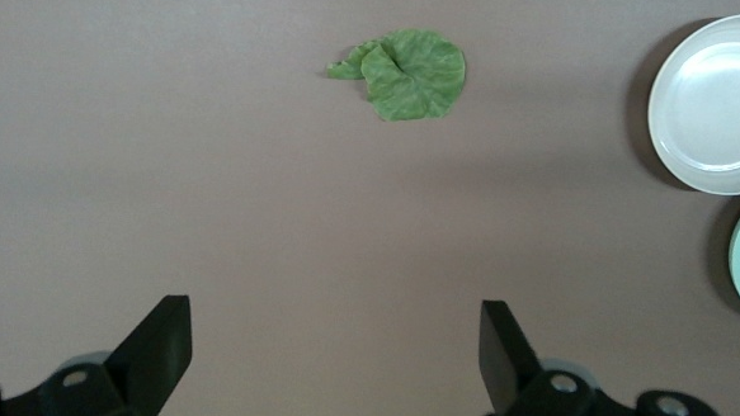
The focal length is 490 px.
I'm aiming for the green lettuce leaf at (411, 69): left or right from here? -> right
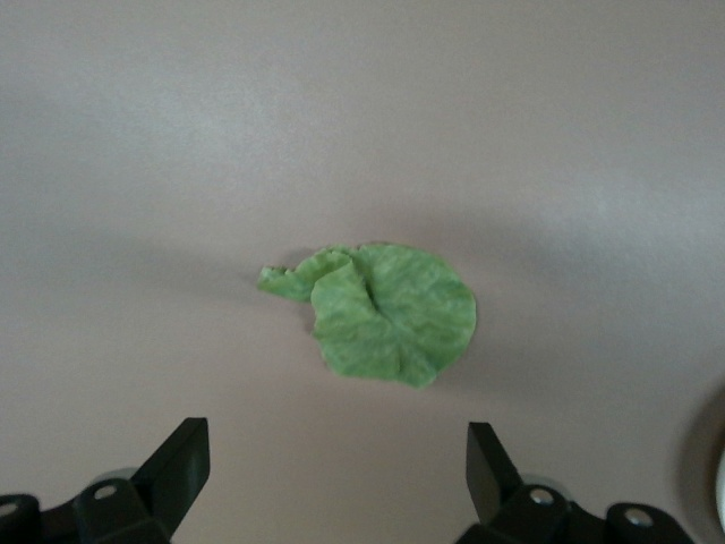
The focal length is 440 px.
I'm aiming for the leaf: left or right from here? -> right
